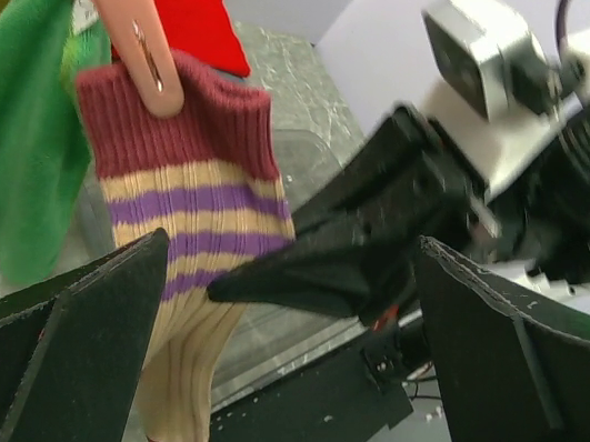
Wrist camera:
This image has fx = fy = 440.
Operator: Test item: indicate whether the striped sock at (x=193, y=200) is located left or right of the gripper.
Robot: Left.
